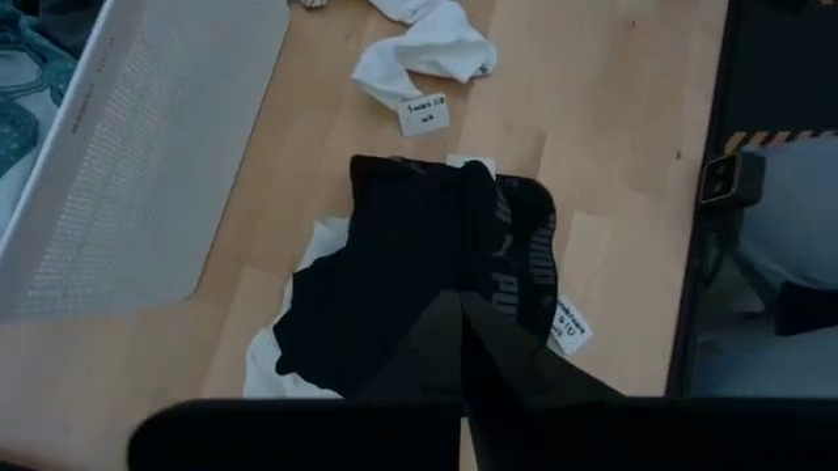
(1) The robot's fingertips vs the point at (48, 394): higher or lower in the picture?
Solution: higher
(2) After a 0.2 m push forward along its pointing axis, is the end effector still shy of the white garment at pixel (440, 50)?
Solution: yes
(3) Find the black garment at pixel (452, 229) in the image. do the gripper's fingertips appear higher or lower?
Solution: lower
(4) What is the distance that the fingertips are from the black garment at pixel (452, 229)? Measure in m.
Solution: ~0.247 m
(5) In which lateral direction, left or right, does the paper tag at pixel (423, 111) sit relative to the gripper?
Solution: left
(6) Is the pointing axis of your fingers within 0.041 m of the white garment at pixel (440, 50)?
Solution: no
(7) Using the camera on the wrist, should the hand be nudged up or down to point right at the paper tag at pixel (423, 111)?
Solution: up
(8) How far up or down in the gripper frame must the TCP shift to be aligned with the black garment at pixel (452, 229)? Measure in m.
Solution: down by 0.058 m
